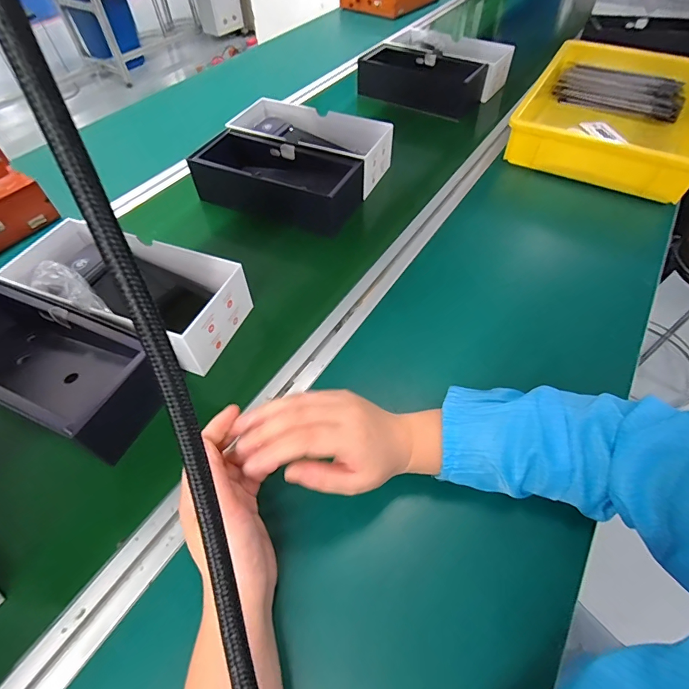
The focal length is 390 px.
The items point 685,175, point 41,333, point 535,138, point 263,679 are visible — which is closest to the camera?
point 263,679

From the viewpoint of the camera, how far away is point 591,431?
32.3cm

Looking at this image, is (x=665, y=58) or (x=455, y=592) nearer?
(x=455, y=592)

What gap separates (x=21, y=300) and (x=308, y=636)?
1.481ft

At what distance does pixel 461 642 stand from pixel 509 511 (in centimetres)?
11.2

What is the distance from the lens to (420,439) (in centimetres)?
33.7

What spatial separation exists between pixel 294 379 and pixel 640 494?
0.333 meters

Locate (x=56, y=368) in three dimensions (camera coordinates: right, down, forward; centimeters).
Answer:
(-31.1, 2.6, 42.3)

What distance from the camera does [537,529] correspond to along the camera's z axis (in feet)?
1.139

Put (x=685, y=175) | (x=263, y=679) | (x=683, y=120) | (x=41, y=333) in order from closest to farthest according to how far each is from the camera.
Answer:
(x=263, y=679), (x=41, y=333), (x=685, y=175), (x=683, y=120)

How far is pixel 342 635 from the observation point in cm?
30.6

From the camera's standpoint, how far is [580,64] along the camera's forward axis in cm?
80.3

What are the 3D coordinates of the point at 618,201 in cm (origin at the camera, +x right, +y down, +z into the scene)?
(44.0, -23.0, 62.7)

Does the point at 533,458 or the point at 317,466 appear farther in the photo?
the point at 533,458

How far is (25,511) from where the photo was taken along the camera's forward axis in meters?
0.353

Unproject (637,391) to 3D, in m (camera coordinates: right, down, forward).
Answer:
(0.944, 0.152, 1.258)

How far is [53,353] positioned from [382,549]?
40.8 centimetres

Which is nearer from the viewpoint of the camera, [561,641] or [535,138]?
[561,641]

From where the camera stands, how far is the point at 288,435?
10.99 inches

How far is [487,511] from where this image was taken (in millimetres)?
350

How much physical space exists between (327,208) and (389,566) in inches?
17.73

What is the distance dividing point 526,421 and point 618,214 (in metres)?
0.469

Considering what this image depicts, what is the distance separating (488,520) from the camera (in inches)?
13.60
